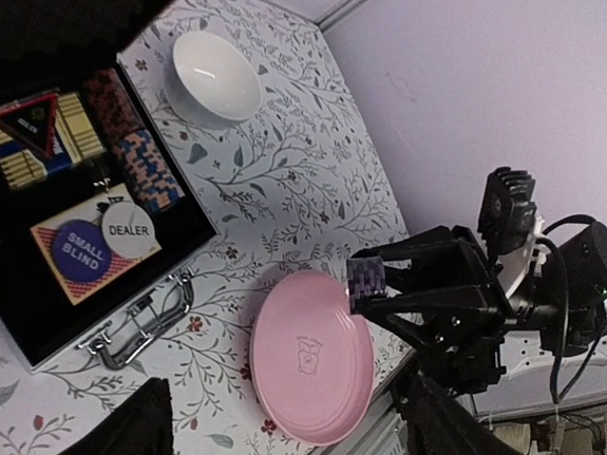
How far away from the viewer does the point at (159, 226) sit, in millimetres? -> 289mm
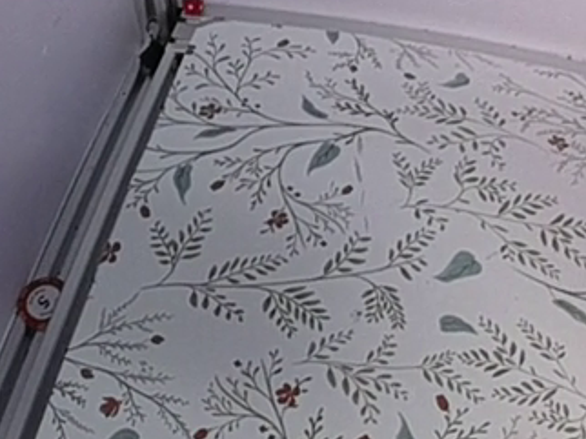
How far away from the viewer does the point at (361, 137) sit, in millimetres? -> 430mm
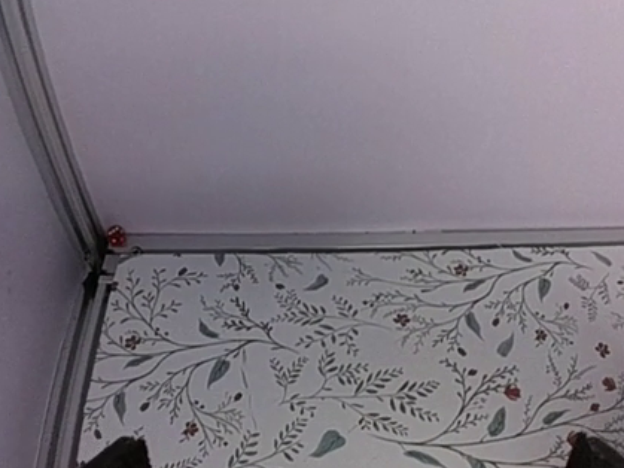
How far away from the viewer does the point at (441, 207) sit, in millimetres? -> 547mm
